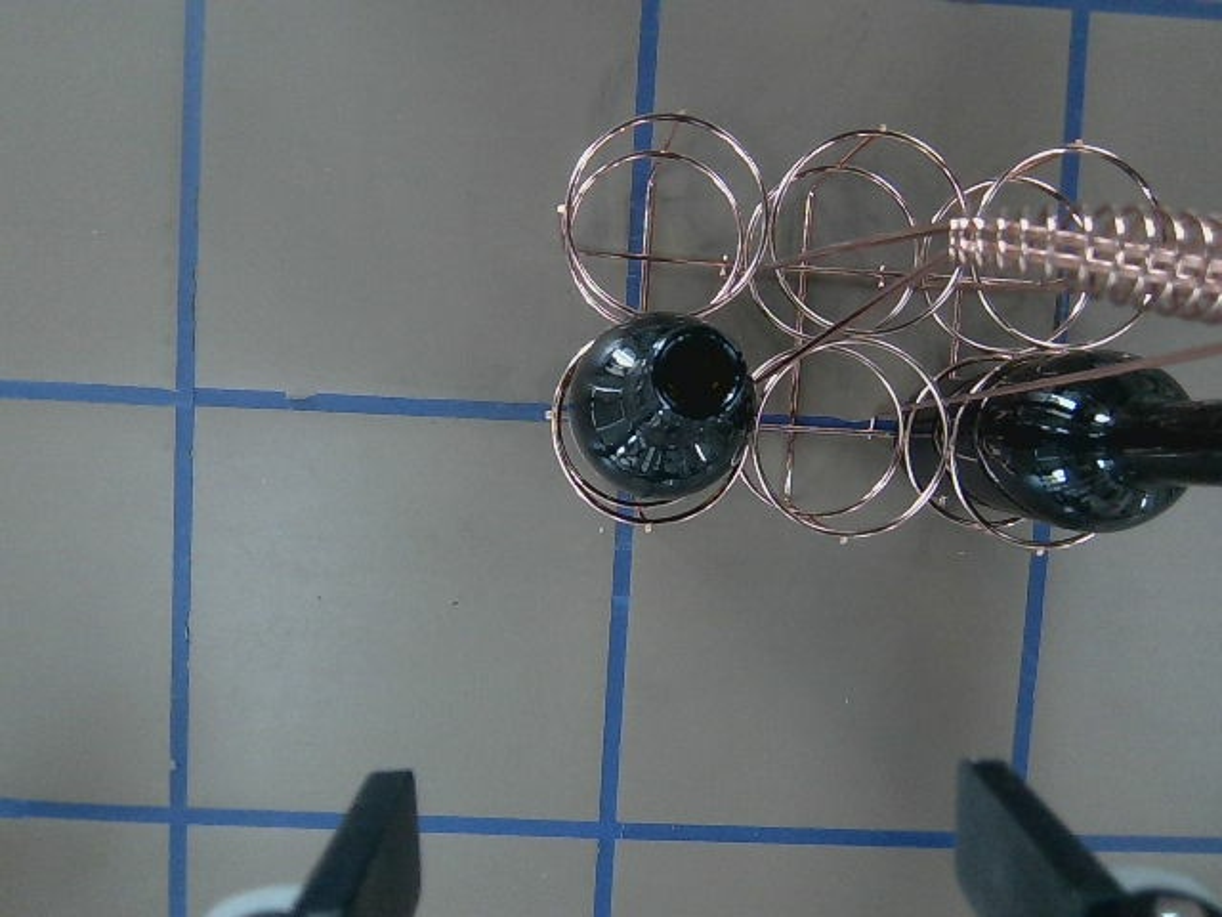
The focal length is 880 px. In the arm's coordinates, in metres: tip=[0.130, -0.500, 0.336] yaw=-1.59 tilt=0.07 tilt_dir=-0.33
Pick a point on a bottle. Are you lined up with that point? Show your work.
Bottle: at (659, 402)
Where the gripper would land: (626, 547)
Error right in the image ~ 0.003 m
Error up in the image ~ 0.072 m
Image right, in the arm's axes = (cos(yaw), sin(yaw)) = (cos(-1.59), sin(-1.59)) = (-0.019, -1.000)
Image up, in the arm's axes = (-sin(yaw), cos(yaw)) = (1.000, -0.019)
Move = error right * image right + error up * image up = 0.003 * (-0.019, -1.000) + 0.072 * (1.000, -0.019) = (0.072, -0.004) m
Target = tip + move = (0.130, -0.500) + (0.072, -0.004) = (0.202, -0.504) m
Length of the move = sqrt(0.072**2 + (-0.004)**2) = 0.072 m
Lined up (within 0.02 m)? 0.072 >= 0.02, so no
